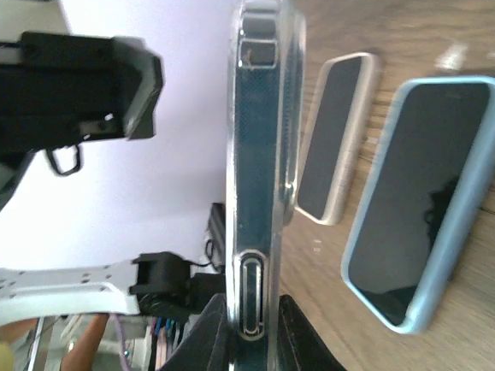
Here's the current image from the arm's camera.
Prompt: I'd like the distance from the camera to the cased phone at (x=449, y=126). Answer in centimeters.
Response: 18.5 cm

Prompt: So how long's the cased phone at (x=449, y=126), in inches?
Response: 6.0 in

